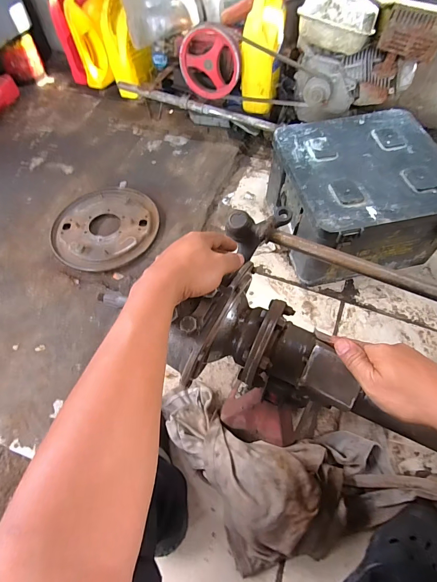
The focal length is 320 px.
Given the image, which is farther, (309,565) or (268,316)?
(309,565)

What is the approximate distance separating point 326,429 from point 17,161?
3.948ft

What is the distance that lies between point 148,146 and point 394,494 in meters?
1.138

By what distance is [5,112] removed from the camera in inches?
45.16

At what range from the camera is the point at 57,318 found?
0.795 metres

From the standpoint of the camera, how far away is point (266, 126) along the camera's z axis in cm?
98.3

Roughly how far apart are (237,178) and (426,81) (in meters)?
0.662

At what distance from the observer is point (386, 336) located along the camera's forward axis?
2.535 feet

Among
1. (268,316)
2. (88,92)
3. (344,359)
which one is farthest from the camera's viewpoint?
(88,92)

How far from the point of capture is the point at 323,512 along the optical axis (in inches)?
21.25

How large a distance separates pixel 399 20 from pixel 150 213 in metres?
0.746

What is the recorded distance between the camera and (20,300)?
0.818 meters

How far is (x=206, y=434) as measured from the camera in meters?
0.622

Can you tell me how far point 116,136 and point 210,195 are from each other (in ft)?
1.417

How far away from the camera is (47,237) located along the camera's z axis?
0.903 metres

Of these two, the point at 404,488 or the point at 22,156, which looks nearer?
the point at 404,488

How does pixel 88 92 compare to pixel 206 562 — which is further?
pixel 88 92

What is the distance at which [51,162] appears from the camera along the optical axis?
41.70 inches

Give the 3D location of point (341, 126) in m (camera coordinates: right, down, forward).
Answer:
(0.310, -0.416, 0.816)

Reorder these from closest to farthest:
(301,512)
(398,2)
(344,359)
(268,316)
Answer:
(344,359)
(268,316)
(301,512)
(398,2)

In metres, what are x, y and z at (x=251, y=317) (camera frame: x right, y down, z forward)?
(0.045, 0.036, 0.441)

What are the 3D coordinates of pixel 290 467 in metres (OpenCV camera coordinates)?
(0.122, 0.299, 0.548)

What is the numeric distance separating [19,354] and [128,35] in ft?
3.358
